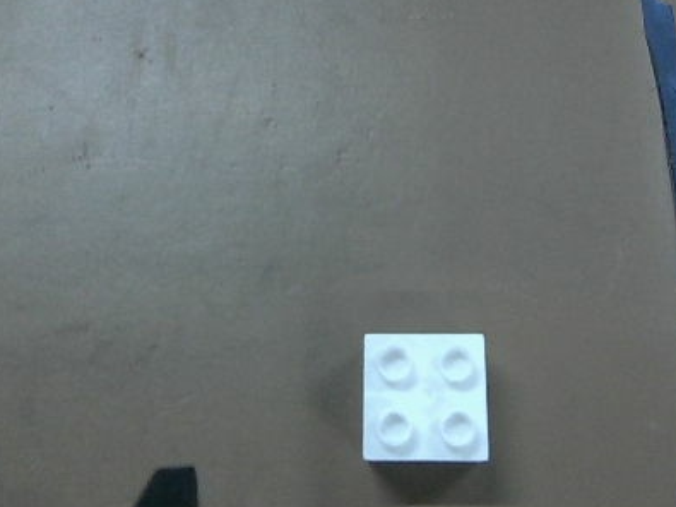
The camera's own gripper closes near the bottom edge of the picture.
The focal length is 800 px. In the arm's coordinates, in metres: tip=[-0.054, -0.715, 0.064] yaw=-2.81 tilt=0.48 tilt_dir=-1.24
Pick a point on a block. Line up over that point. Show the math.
Block: at (425, 386)
Going straight down, the gripper lands at: (423, 490)
Error right in the picture ≈ 0.001 m
Error up in the picture ≈ 0.024 m
Picture right, in the arm's axes = (cos(yaw), sin(yaw)) = (cos(-2.81), sin(-2.81)) = (-0.946, -0.326)
Picture up, in the arm's axes = (-sin(yaw), cos(yaw)) = (0.326, -0.946)
Move = error right · picture right + error up · picture up = 0.001 · (-0.946, -0.326) + 0.024 · (0.326, -0.946) = (0.007, -0.023) m
Goal = tip + move = (-0.054, -0.715) + (0.007, -0.023) = (-0.047, -0.738) m
Distance to move = √(0.007² + (-0.023)²) = 0.024 m
Lined up before the move (within 0.02 m)? 0.024 ≥ 0.02, so no
